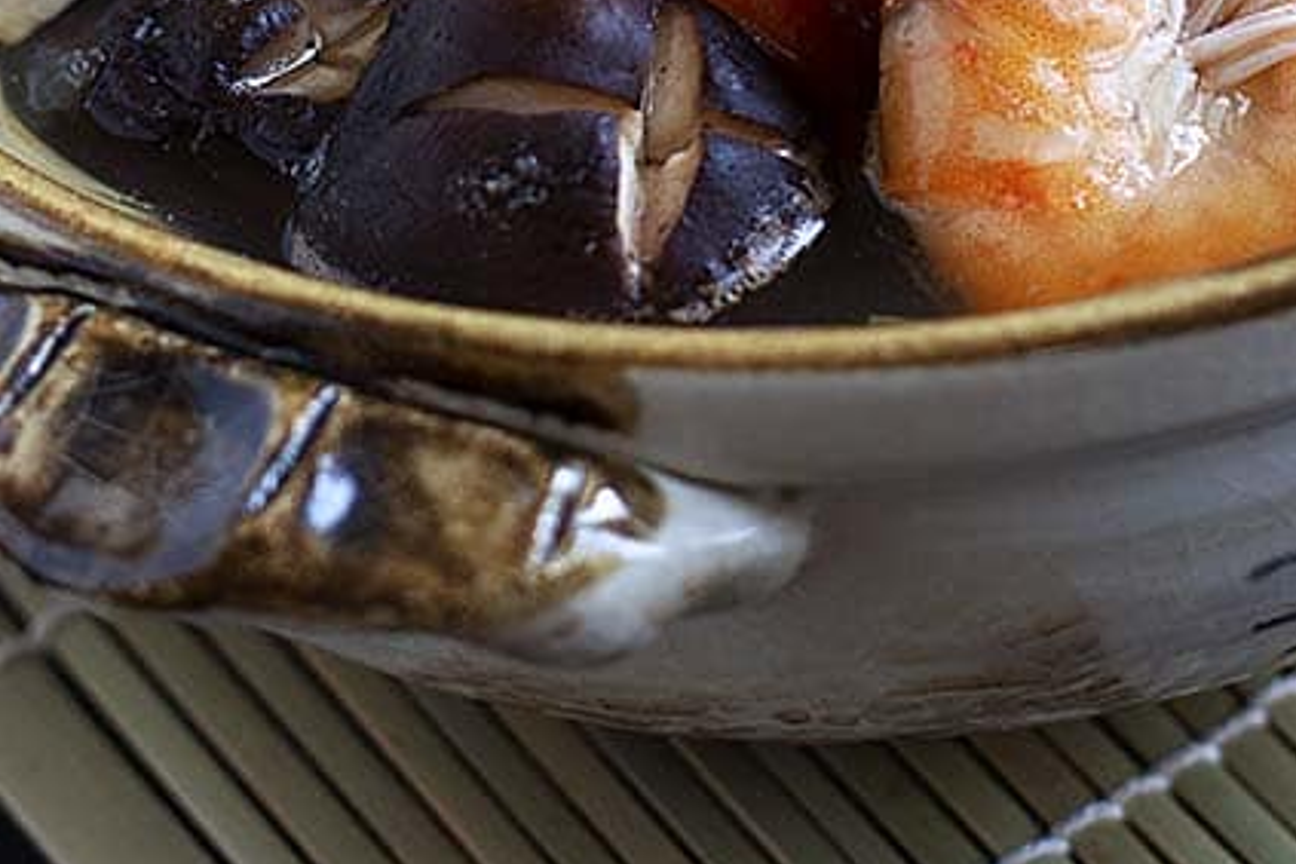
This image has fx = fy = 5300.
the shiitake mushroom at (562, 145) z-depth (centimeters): 50
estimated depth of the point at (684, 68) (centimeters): 52
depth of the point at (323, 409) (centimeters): 48
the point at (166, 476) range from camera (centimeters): 48
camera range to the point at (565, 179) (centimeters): 50
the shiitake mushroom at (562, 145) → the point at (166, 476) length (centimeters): 5
